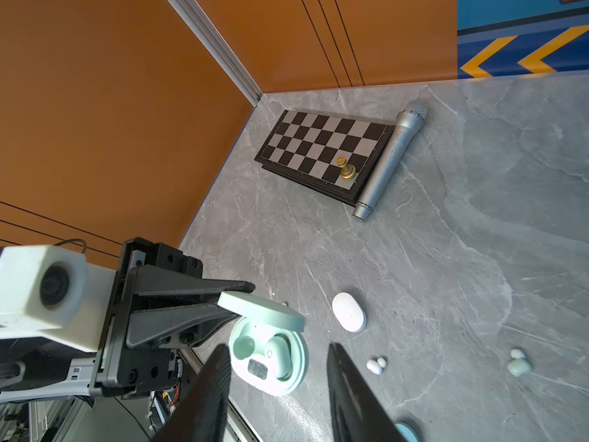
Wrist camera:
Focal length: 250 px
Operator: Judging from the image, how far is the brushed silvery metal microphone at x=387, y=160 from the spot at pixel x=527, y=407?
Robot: Approximately 14 inches.
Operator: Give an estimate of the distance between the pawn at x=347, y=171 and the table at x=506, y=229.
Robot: Looks like 10 inches.
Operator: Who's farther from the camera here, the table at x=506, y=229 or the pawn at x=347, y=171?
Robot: The pawn is further.
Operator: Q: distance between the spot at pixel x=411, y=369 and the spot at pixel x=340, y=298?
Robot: 5 inches or so.
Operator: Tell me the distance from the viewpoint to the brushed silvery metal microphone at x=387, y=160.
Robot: I'd estimate 18 inches.
